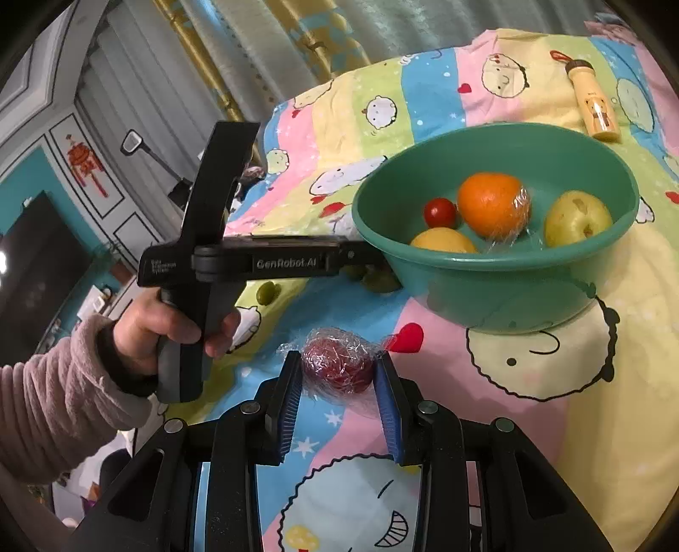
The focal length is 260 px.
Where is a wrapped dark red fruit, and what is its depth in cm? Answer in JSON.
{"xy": [338, 367], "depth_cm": 11.1}
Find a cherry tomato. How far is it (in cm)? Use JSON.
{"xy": [440, 212], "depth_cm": 21.6}
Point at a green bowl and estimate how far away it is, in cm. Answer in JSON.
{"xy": [509, 293], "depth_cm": 9.6}
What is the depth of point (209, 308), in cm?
15.4
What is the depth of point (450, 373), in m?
0.135
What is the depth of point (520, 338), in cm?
12.6
